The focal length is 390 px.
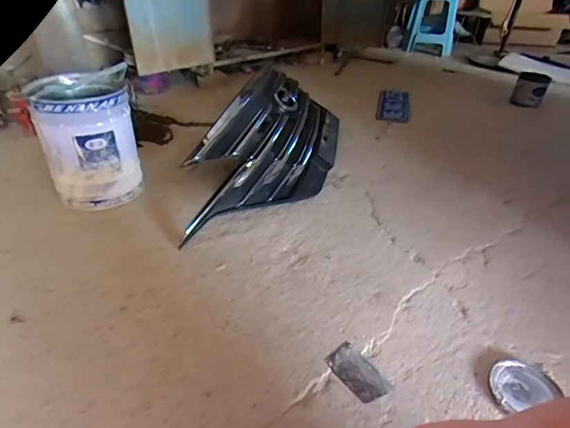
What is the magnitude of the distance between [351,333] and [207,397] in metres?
0.332

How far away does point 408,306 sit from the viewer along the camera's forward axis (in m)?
0.908

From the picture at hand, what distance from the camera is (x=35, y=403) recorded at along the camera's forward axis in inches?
27.41

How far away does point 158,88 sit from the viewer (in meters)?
1.991

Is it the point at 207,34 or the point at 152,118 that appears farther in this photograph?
the point at 207,34

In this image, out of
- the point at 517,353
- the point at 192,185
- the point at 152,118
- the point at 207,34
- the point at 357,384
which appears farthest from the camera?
the point at 207,34

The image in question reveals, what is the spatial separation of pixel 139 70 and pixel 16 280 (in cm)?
132.1

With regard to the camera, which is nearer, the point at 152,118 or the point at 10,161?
the point at 10,161

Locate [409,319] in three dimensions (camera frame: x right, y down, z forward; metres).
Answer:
(0.284, 0.240, 0.875)

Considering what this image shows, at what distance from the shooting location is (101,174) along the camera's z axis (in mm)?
1146

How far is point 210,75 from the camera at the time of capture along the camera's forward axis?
2341mm

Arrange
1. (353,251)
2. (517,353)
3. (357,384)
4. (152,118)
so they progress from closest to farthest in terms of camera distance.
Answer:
(357,384), (517,353), (353,251), (152,118)

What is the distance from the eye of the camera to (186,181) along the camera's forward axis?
4.244 feet

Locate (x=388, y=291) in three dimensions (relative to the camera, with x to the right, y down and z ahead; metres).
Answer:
(0.254, 0.191, 0.946)

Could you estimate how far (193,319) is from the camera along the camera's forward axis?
33.80 inches

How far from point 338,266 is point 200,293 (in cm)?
36.0

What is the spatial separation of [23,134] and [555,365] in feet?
6.248

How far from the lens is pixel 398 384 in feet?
2.491

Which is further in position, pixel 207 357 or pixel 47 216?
pixel 47 216

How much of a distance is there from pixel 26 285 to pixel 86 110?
0.477m

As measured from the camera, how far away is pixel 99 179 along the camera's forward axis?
3.802 ft

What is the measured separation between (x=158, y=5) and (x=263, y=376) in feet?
5.889

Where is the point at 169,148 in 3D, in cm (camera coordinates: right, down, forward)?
(-48.0, -27.2, 160.5)
